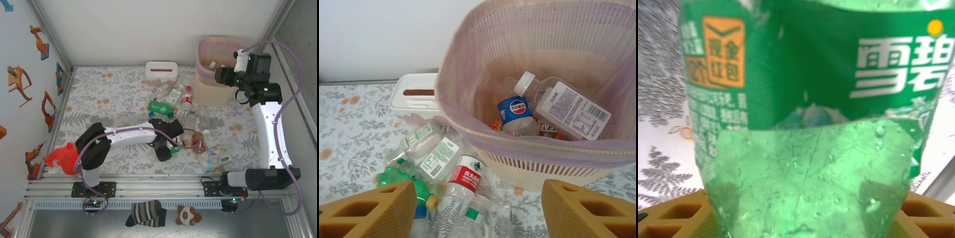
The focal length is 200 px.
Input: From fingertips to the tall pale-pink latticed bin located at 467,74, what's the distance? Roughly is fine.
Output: Approximately 240 mm
